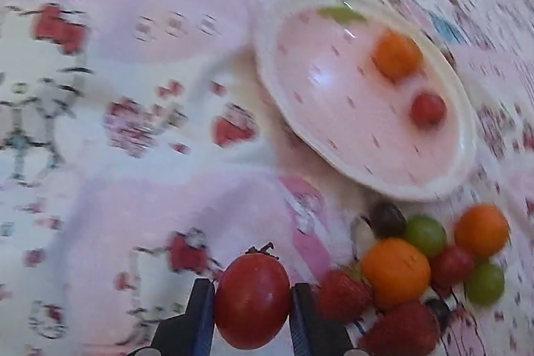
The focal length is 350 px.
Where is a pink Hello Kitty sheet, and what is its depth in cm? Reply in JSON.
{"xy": [72, 144], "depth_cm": 18.5}
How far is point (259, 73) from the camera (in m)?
0.206
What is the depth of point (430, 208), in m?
0.231
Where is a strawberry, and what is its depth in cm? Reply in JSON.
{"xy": [405, 334], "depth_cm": 16.0}
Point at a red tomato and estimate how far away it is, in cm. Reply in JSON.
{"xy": [252, 299], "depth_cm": 11.1}
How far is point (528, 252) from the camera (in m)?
0.233
